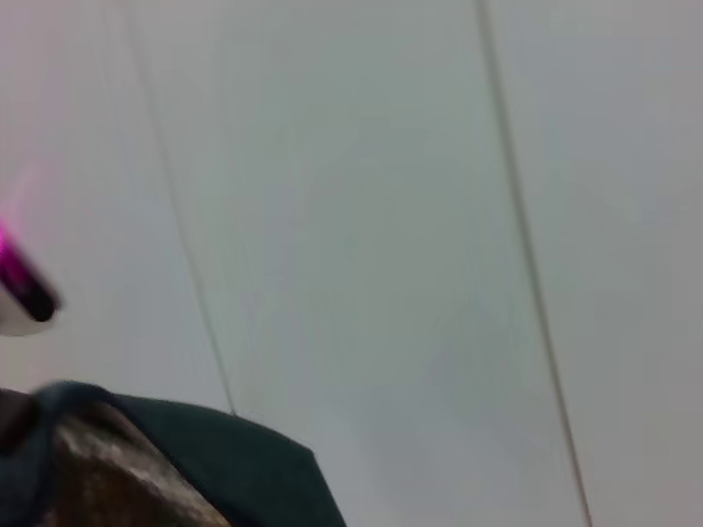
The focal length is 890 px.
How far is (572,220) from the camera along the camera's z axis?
18.74 inches

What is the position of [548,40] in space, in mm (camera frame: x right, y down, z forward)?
(101, -114, 457)

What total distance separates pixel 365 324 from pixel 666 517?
9.27 inches

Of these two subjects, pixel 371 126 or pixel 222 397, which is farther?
pixel 222 397

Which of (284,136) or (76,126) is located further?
(76,126)

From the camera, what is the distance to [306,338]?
685 millimetres

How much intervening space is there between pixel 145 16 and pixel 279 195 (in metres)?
0.20

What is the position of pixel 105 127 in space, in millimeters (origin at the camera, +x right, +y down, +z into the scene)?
(-223, -124, 823)

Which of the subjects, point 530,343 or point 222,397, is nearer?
point 530,343

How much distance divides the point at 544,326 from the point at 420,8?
7.72 inches

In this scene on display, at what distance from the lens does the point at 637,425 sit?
48.3 centimetres

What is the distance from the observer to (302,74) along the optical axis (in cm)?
60.5

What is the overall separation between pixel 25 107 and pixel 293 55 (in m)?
0.44

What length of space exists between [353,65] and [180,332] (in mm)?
360

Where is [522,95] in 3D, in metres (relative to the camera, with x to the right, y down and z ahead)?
(0.091, -0.090, 0.478)

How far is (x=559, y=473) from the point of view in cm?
53.3

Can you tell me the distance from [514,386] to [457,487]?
106 mm

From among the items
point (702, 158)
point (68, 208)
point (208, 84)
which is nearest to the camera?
point (702, 158)

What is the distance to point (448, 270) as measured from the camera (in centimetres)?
55.4

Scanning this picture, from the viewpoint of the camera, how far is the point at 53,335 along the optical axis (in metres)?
1.04

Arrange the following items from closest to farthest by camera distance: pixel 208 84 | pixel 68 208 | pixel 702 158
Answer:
pixel 702 158
pixel 208 84
pixel 68 208

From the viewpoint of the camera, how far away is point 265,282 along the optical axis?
2.316ft

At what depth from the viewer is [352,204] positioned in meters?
0.60
